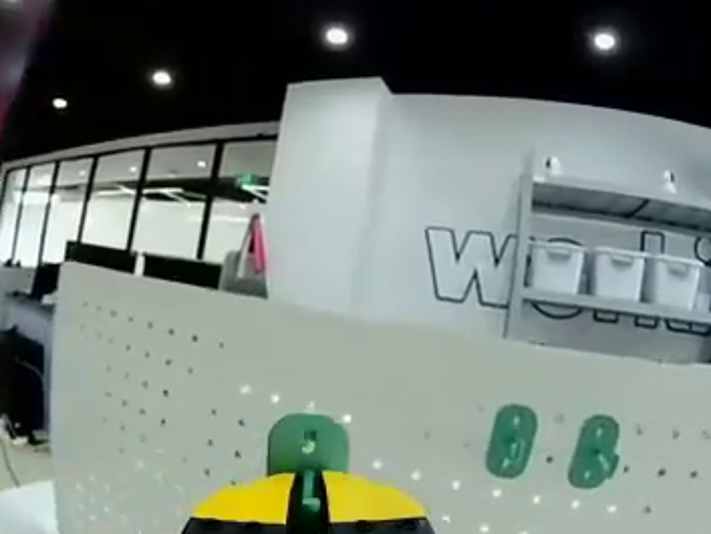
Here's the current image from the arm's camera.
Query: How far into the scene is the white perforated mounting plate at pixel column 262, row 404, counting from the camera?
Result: 0.3 m
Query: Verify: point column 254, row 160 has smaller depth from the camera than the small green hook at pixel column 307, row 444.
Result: nope
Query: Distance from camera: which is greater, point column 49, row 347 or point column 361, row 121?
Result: point column 361, row 121
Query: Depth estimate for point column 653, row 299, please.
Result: 1.7 m
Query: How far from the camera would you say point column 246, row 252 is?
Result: 2.7 m
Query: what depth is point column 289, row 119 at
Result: 2.9 m
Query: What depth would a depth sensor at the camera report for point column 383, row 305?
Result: 2.7 m
